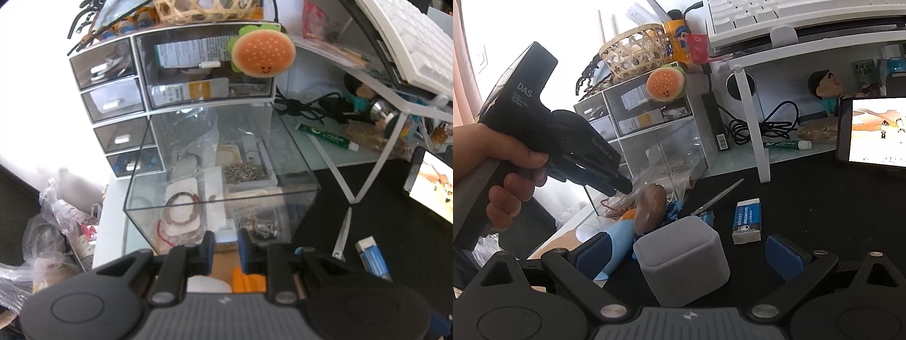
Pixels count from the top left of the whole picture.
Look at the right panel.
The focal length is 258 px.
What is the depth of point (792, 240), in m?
0.187
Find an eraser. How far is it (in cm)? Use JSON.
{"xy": [747, 220], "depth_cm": 21.5}
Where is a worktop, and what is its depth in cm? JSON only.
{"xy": [849, 218], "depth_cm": 18.1}
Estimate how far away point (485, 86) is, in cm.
66.5
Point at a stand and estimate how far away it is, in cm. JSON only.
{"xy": [826, 44], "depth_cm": 21.4}
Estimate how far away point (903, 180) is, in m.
0.187
